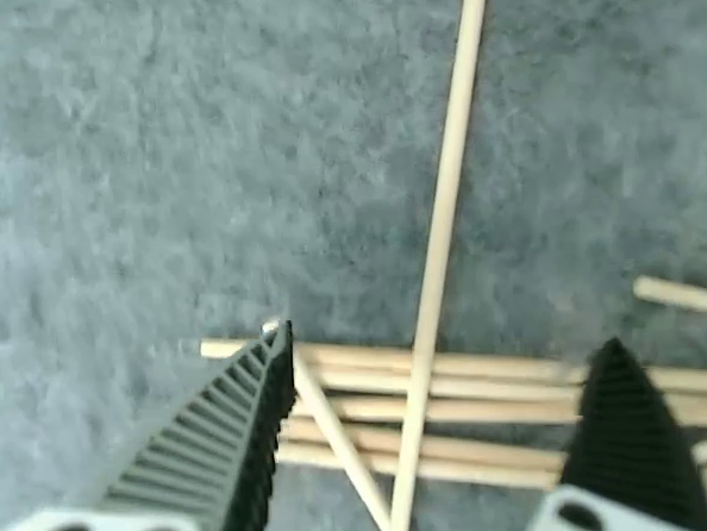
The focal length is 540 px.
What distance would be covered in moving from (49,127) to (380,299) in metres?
0.091

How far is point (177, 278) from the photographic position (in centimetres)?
14.0

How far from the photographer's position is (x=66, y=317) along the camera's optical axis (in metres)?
0.142

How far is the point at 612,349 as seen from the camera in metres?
0.117

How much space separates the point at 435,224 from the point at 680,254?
0.214 feet

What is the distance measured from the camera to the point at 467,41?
126 mm

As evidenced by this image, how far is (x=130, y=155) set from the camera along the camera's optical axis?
0.430 feet

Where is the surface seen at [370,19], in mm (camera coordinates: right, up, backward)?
(4, 56, -125)

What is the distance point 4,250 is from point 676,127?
6.71 inches

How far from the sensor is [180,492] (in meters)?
0.081

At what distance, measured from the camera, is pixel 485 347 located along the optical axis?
149 mm

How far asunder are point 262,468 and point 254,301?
53mm

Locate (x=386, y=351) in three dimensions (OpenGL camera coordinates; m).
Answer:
(0.009, -0.023, -0.145)

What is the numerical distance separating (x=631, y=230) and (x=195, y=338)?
11.8 centimetres

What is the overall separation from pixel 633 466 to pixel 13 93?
14.9 cm

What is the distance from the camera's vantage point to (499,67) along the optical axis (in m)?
0.129

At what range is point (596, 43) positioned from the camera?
5.05 inches

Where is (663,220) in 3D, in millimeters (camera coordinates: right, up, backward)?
(79, 11, -141)
